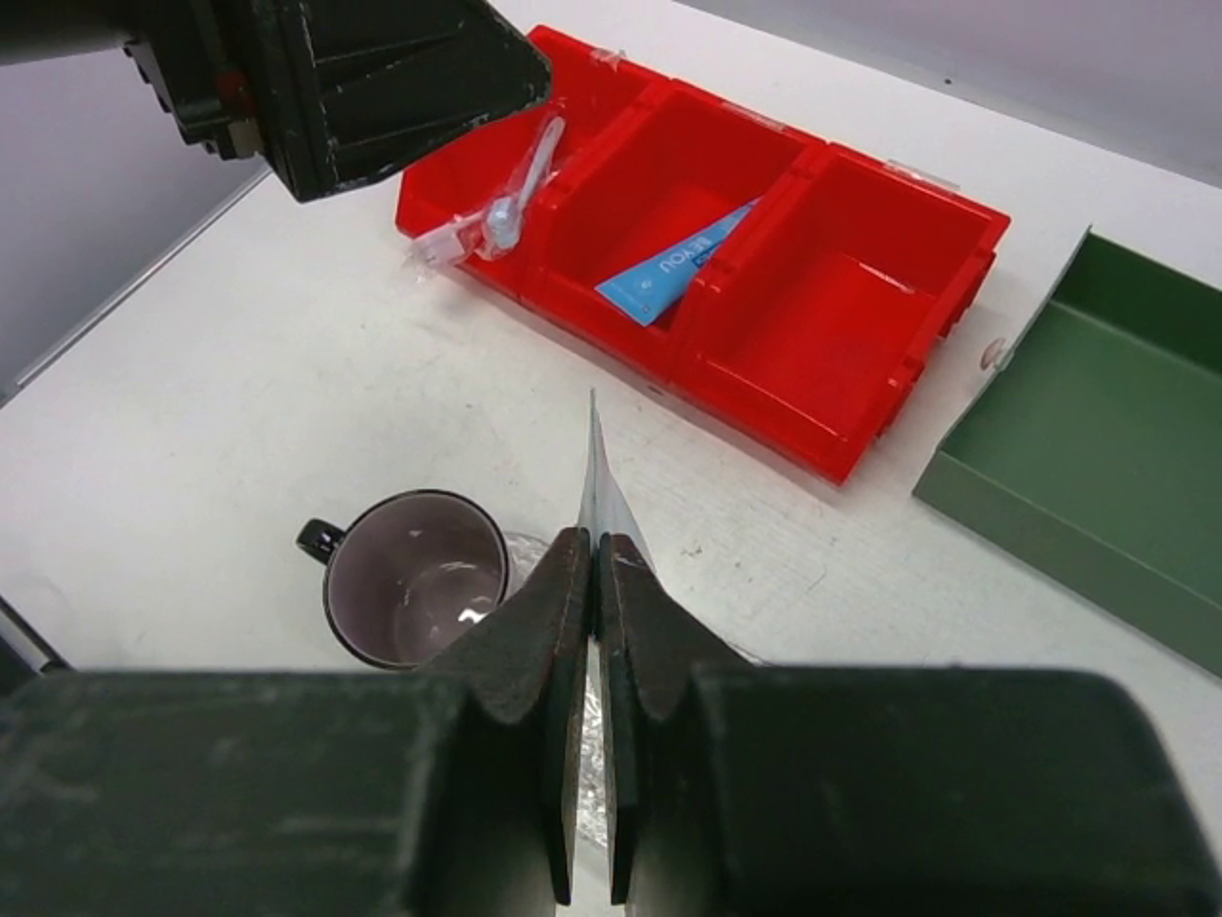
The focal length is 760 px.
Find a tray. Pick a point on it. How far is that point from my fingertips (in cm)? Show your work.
Where the fingertips would meet: pixel (592, 551), depth ≈ 14.9 cm
Tray: pixel (804, 333), depth ≈ 49.5 cm
Forward = object depth − fingertip depth = 49.5 − 14.9 = 34.6 cm
Right of the fingertips ≈ 13.3 cm
Down from the fingertips ≈ -10.0 cm
Total distance = √(forward² + right² + down²) = √(34.6² + 13.3² + (-10.0)²) = 38.4 cm
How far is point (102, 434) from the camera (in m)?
0.515
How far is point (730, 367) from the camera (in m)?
0.439
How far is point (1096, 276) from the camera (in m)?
0.456
